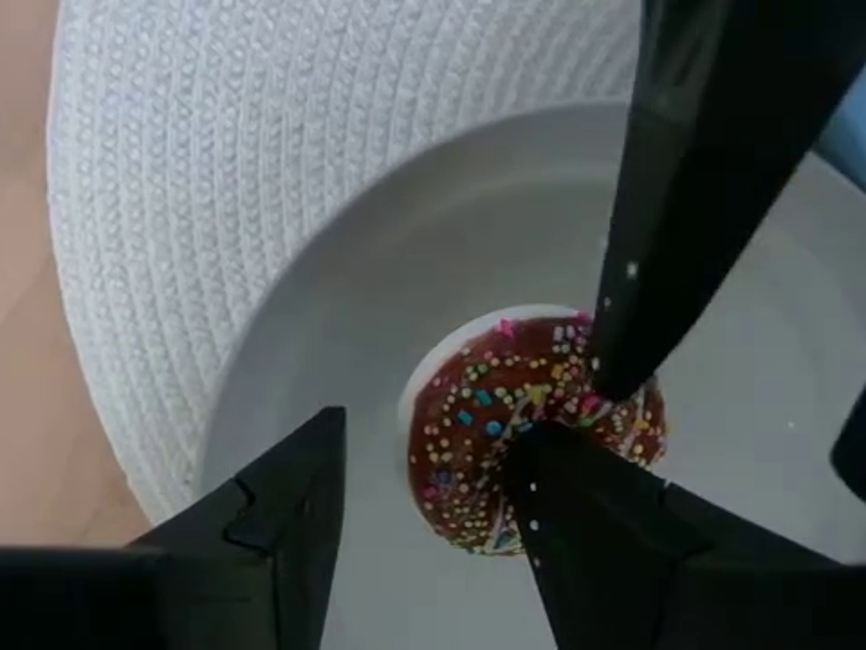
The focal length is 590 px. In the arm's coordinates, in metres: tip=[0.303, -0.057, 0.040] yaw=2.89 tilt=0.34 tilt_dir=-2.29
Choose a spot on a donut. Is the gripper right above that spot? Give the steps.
Donut: at (522, 425)
Spot straight below the gripper: (408, 432)
Gap right in the picture: about 0.014 m
Gap up in the picture: about 0.005 m
Picture right, in the arm's axes = (cos(yaw), sin(yaw)) = (cos(2.89), sin(2.89)) = (-0.969, 0.249)
Picture up, in the arm's axes = (-sin(yaw), cos(yaw)) = (-0.249, -0.969)
Move = gap right * picture right + gap up * picture up = 0.014 * (-0.969, 0.249) + 0.005 * (-0.249, -0.969) = (-0.015, -0.001) m
Target = tip + move = (0.303, -0.057) + (-0.015, -0.001) = (0.288, -0.058) m
Length of the move = sqrt((-0.015)^2 + (-0.001)^2) = 0.015 m
Lined up (within 0.02 m)? 0.015 < 0.02, so yes
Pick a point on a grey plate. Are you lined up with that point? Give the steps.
Grey plate: at (313, 309)
Spot straight below the gripper: (408, 432)
Gap right in the picture: about -0.014 m
Gap up in the picture: about 0.022 m
Picture right, in the arm's axes = (cos(yaw), sin(yaw)) = (cos(2.89), sin(2.89)) = (-0.969, 0.249)
Picture up, in the arm's axes = (-sin(yaw), cos(yaw)) = (-0.249, -0.969)
Move = gap right * picture right + gap up * picture up = -0.014 * (-0.969, 0.249) + 0.022 * (-0.249, -0.969) = (0.008, -0.025) m
Target = tip + move = (0.303, -0.057) + (0.008, -0.025) = (0.311, -0.082) m
Length of the move = sqrt(0.008^2 + (-0.025)^2) = 0.026 m
Lined up (within 0.02 m)? 0.026 >= 0.02, so no
